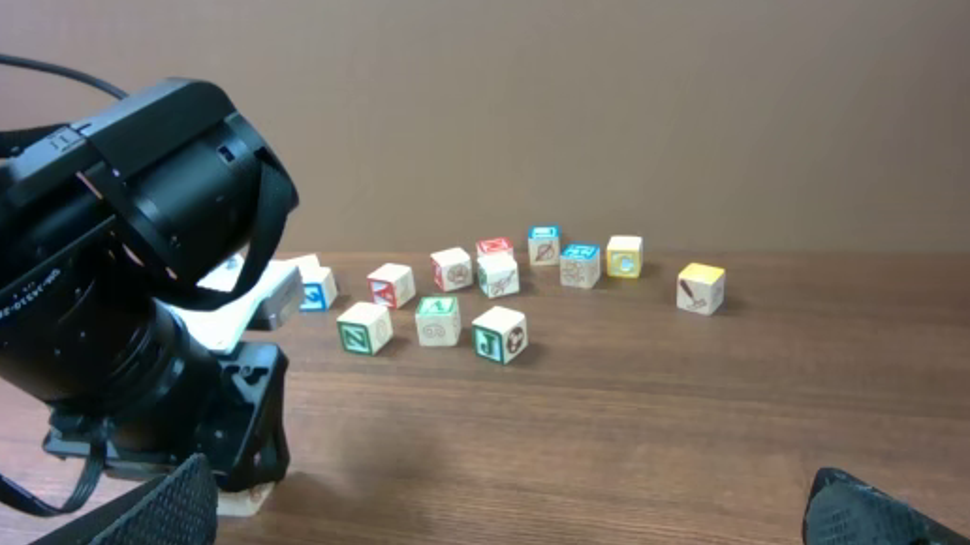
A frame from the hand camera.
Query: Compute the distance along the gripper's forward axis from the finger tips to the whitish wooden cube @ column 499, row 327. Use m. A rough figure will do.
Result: approximately 0.33m
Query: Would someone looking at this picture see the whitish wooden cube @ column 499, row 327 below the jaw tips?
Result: no
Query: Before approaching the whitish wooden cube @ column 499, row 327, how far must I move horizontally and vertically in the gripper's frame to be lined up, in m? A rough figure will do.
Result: left 0.01m, down 0.16m
